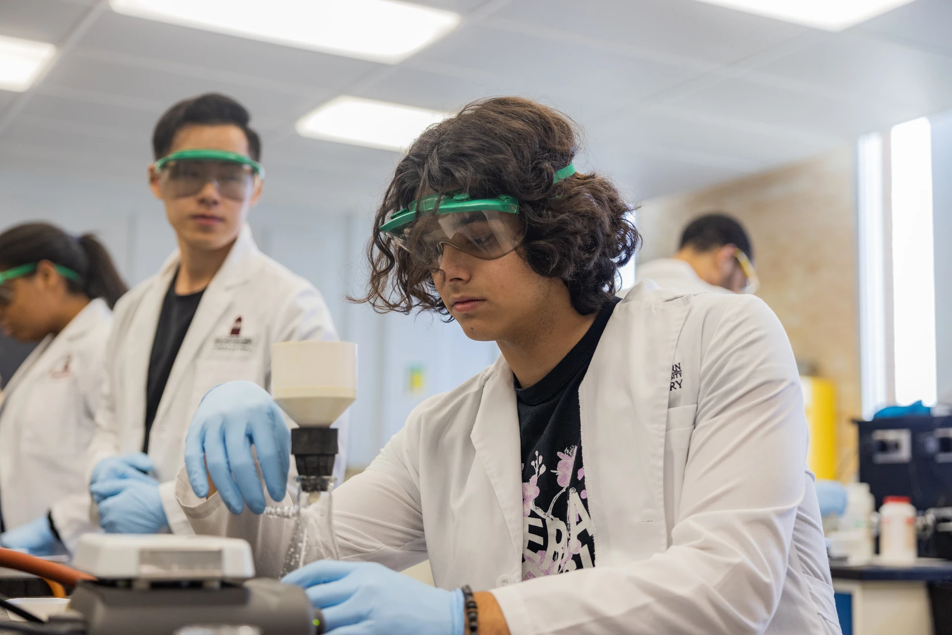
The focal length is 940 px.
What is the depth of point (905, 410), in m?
3.512
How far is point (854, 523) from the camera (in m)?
3.244
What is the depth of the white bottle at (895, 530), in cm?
309.2
